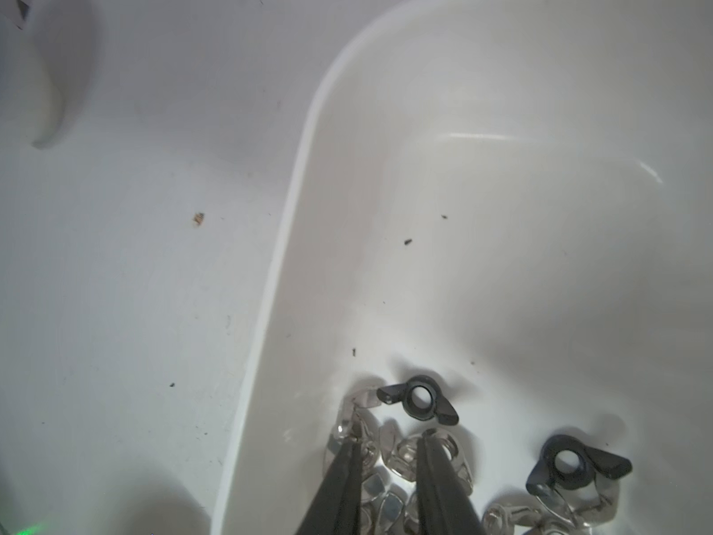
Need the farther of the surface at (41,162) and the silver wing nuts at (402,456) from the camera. surface at (41,162)
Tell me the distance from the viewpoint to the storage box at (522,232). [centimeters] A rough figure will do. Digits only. 14
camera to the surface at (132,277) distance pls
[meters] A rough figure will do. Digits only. 0.22
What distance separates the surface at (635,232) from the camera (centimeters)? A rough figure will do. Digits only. 13
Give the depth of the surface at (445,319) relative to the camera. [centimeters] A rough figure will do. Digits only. 15
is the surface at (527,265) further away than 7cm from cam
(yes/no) Yes.
